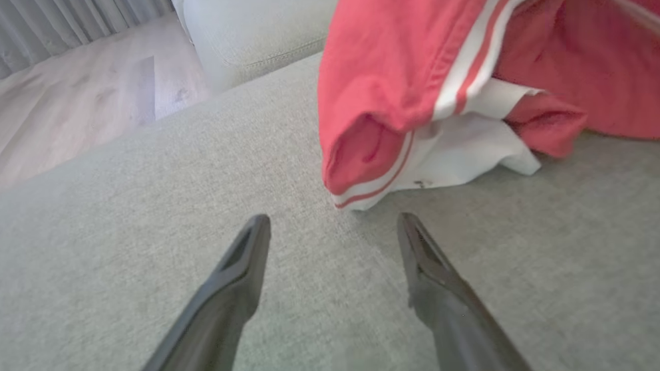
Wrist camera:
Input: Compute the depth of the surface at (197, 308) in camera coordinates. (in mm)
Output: 68 millimetres.
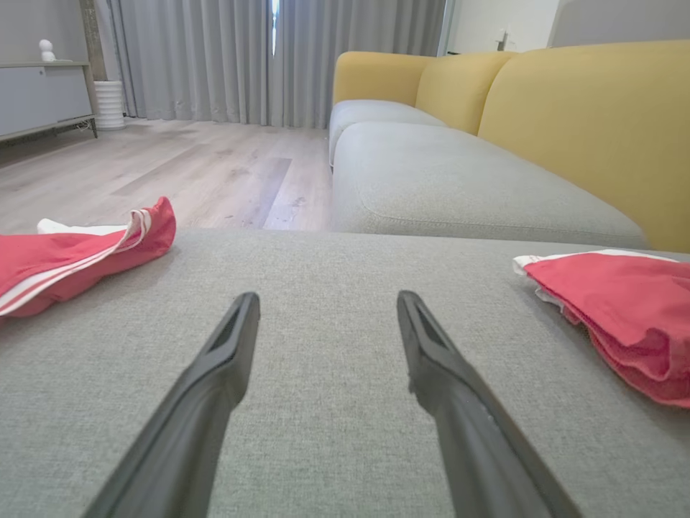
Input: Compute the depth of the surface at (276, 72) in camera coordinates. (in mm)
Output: 3326 millimetres.
